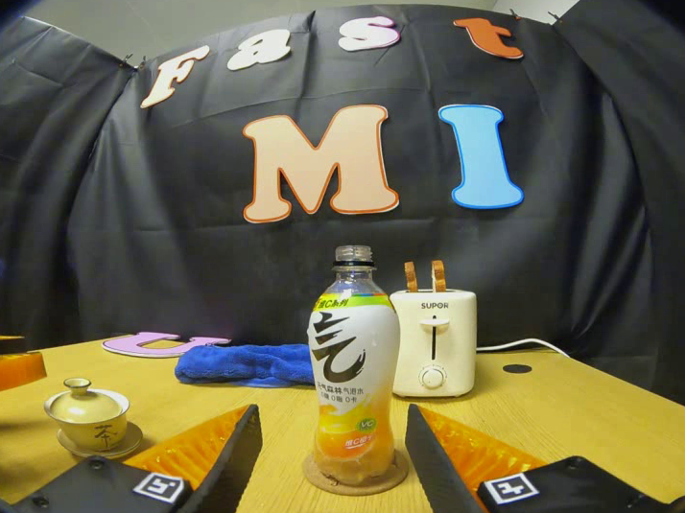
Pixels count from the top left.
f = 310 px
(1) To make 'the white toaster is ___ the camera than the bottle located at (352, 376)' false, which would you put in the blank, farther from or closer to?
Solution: closer to
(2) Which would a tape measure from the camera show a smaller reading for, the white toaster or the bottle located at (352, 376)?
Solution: the bottle
